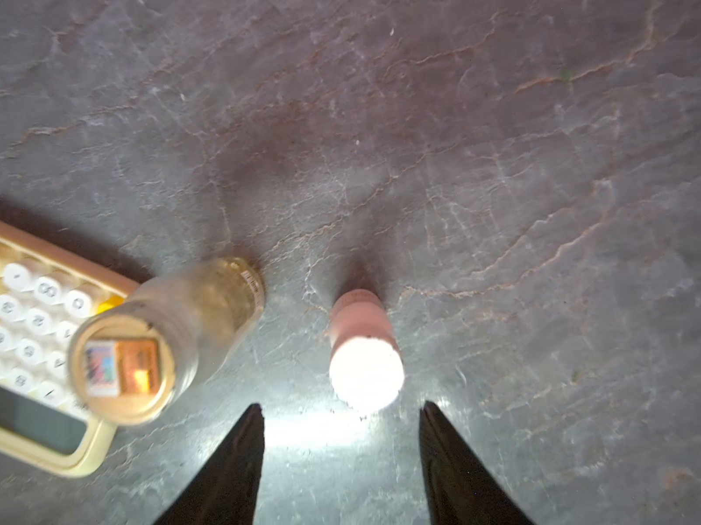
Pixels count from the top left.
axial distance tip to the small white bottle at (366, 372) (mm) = 28
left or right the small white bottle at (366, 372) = right
